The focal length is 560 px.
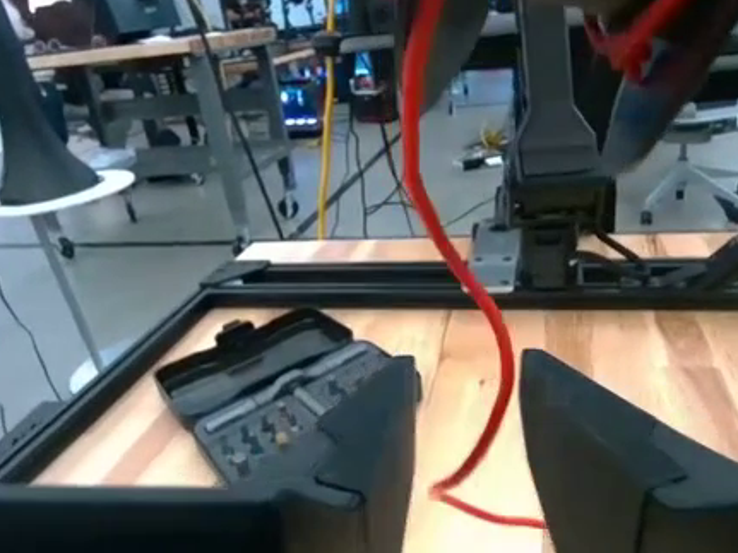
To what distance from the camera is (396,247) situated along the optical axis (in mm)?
690

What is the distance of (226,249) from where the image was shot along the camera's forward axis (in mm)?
2883

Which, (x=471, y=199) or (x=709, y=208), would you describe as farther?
(x=471, y=199)

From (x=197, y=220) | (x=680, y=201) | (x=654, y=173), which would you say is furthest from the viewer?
(x=197, y=220)

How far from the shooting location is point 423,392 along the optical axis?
0.439 metres

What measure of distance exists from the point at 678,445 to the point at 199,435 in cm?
39.2

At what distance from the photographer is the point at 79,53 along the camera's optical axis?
2.538 metres

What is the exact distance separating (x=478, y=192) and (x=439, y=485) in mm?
2810

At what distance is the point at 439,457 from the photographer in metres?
0.374

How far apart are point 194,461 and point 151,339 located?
0.176 metres

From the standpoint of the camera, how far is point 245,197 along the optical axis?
2931mm

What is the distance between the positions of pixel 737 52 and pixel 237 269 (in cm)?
75.8

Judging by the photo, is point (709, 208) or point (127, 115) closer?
point (709, 208)

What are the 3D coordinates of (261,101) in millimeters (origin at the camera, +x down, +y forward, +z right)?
(-966, 3147, -588)

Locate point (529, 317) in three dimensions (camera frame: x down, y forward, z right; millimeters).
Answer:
(39, 512, 152)

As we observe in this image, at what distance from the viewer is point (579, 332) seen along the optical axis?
0.476 m

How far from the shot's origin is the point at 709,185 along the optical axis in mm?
2447
